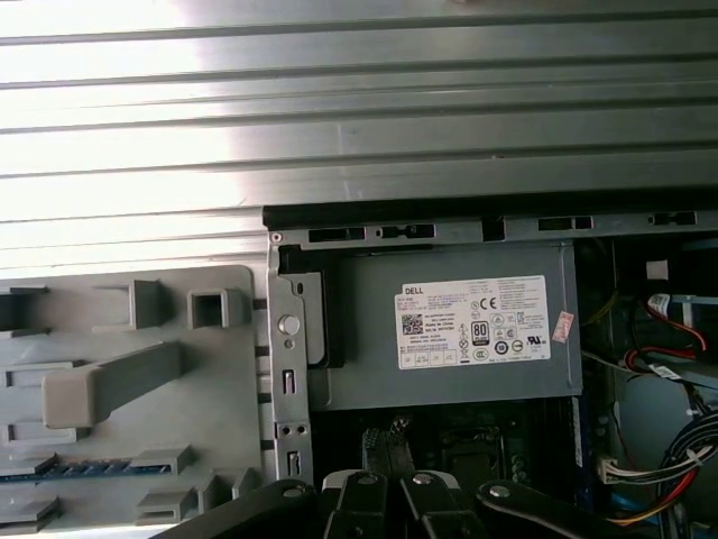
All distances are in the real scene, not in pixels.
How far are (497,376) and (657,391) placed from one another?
0.793ft

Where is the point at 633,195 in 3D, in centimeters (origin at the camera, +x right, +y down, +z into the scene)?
(13.5, -3.9, 21.6)

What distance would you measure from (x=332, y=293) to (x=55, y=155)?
31.9cm

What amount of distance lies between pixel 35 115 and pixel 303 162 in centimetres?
23.6

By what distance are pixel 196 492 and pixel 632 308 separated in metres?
0.37

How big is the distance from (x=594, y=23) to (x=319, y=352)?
1.271 feet

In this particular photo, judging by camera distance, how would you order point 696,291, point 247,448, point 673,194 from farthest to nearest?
1. point 247,448
2. point 696,291
3. point 673,194

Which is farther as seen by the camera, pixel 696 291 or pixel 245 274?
pixel 245 274

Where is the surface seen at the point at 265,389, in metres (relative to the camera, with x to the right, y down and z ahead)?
(-0.078, 0.096, 0.375)

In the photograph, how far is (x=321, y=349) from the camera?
0.21 m

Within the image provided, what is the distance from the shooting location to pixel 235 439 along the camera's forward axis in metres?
0.37

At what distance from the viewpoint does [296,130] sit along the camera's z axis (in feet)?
1.25

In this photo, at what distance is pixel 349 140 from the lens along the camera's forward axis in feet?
1.26

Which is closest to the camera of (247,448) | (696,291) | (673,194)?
(673,194)

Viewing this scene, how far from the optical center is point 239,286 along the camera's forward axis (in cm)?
37.5

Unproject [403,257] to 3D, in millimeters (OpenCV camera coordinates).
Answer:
(23, -9, 223)

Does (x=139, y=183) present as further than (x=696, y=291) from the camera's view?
Yes

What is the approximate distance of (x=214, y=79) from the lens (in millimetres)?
383

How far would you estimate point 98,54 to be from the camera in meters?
0.38

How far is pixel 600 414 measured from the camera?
0.36 metres

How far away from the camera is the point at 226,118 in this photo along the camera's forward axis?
38.2cm

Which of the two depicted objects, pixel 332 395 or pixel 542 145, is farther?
pixel 542 145

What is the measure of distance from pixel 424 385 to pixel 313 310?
68 millimetres
